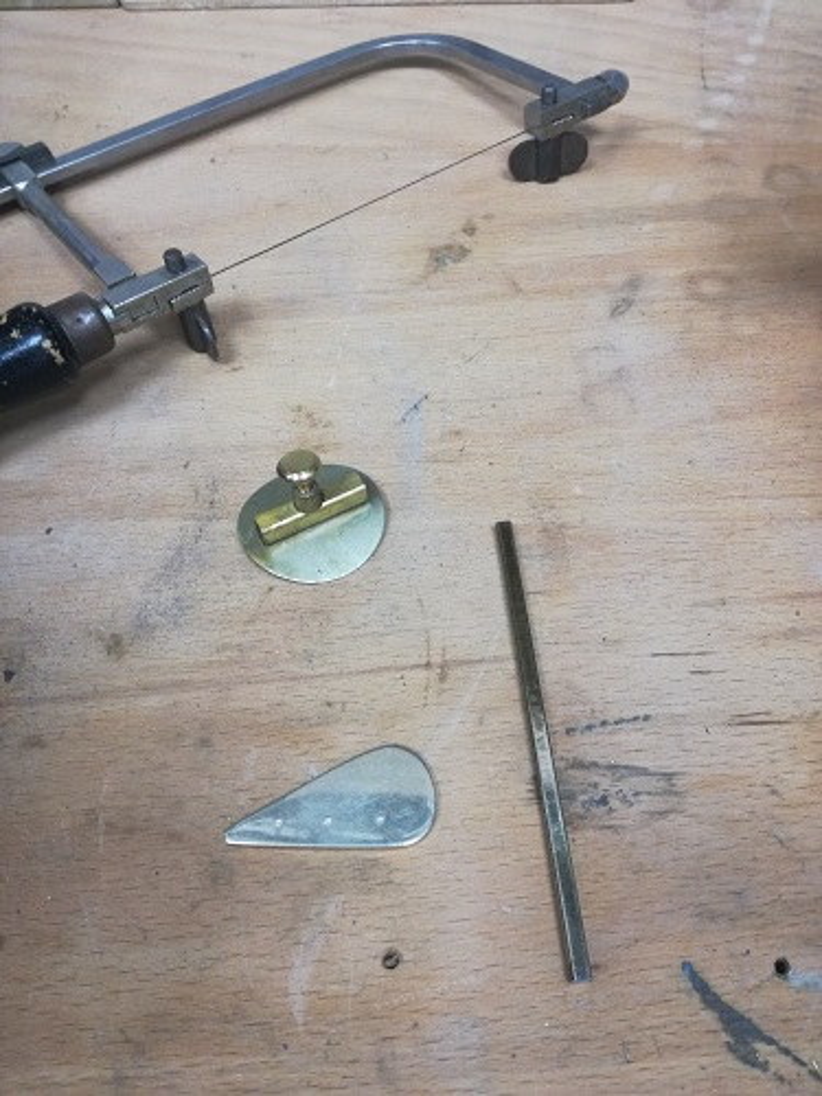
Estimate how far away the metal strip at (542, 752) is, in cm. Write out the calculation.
Edges: (504, 521), (580, 982)
Real size: about 9.9 cm
Apparent size = sqrt((580 - 504)^2 + (982 - 521)^2) = 467 px
Focal length: about 850 px
Depth = focal length * real size / apparent size = 850 * 9.9 / 467 = 18.0 cm
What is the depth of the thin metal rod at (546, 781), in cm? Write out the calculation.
Edges: (504, 522), (579, 984)
Real size: about 9.9 cm
Apparent size = sqrt((579 - 504)^2 + (984 - 522)^2) = 468 px
Depth = focal length * real size / apparent size = 850 * 9.9 / 468 = 18.0 cm
